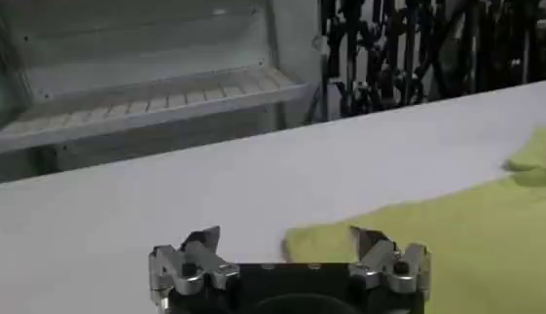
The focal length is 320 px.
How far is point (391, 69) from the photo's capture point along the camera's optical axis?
1222 mm

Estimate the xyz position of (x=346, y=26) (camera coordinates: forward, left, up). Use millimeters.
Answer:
(1120, -257, 454)

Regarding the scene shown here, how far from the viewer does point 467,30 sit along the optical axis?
4.194ft

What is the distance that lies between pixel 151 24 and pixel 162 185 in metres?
0.923

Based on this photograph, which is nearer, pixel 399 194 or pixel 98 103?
pixel 399 194

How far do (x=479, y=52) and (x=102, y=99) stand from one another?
1415 mm

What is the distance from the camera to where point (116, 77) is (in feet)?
3.797

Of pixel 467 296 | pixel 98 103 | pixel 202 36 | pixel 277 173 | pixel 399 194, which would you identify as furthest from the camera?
pixel 202 36

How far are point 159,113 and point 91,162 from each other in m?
0.521

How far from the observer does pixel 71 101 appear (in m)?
1.056

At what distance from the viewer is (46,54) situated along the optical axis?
1.070 m

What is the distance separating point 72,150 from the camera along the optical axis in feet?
3.884

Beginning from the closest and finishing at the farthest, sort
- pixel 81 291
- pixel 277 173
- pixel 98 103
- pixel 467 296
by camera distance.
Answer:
1. pixel 467 296
2. pixel 81 291
3. pixel 277 173
4. pixel 98 103

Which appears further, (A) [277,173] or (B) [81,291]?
(A) [277,173]

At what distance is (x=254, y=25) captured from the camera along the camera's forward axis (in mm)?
1225

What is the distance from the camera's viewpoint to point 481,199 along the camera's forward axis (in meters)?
0.332

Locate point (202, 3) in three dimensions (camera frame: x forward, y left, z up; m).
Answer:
(1.146, 0.254, 0.554)

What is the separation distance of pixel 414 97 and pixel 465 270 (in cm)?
118.1

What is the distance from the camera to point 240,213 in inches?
13.56

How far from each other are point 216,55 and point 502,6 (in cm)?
113.8

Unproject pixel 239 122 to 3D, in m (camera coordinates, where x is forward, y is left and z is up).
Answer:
(1.333, 0.138, 0.145)

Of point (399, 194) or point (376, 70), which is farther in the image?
point (376, 70)

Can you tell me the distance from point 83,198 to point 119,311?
204mm
